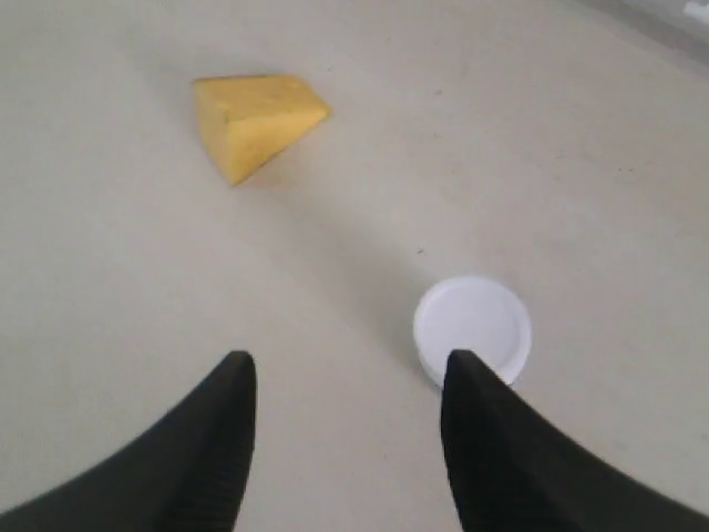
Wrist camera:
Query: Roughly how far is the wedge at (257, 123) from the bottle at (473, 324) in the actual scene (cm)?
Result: 16.7cm
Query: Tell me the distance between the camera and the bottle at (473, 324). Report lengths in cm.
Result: 18.0cm
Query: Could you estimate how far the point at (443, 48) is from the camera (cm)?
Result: 32.2cm
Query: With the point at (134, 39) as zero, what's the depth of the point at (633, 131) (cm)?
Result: -9.9cm
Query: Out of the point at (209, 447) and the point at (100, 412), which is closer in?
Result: the point at (209, 447)
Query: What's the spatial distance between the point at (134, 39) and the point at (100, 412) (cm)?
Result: 24.8cm
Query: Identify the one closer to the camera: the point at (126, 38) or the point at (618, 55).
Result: the point at (618, 55)
